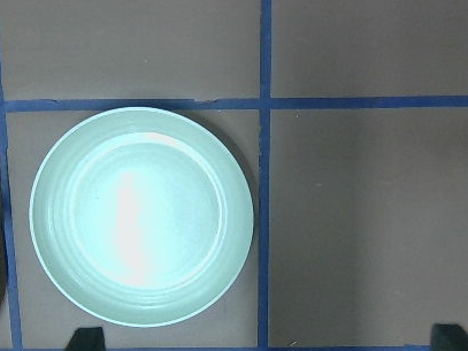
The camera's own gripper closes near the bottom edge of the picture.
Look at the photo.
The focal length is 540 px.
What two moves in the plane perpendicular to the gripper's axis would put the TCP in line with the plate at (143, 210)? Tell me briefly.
You'd move 9.7 cm to the left and 3.3 cm down.
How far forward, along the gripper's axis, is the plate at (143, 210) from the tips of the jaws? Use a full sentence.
Only counting the approach direction, the plate at (143, 210) is forward of the fingertip plane by 33.3 cm.
